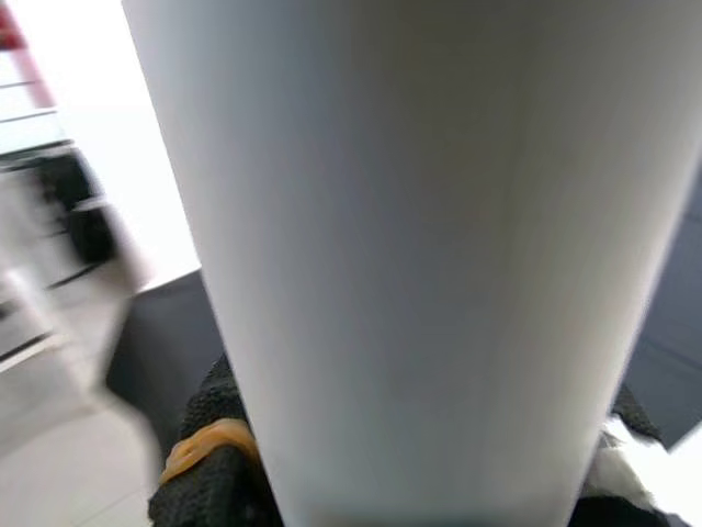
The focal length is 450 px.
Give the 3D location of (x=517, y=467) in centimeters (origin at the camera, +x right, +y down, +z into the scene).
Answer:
(2.1, 2.8, 5.7)

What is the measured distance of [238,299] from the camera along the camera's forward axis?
1.83 inches

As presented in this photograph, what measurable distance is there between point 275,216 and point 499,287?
0.79 inches

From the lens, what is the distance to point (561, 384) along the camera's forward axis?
0.151ft

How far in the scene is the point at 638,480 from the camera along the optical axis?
59 mm

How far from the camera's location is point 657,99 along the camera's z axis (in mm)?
33

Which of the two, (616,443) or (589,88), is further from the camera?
(616,443)

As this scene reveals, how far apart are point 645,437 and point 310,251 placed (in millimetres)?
57

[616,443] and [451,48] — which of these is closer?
[451,48]

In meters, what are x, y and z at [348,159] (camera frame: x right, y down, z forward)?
(0.000, -0.007, 0.033)

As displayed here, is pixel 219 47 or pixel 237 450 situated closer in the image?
pixel 219 47

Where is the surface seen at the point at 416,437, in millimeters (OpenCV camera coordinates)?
(7, 21, 51)

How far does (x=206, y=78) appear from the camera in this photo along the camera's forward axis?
0.113 feet

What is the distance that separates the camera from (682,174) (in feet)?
0.125

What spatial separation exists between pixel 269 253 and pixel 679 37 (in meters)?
0.036

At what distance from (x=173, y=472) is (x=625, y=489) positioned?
2.42 inches

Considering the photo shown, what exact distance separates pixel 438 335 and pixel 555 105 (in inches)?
0.83

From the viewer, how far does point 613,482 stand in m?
0.061

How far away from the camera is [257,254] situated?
4.1 cm

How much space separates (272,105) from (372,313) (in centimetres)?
2.0

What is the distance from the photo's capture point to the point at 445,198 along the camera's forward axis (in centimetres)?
3.4
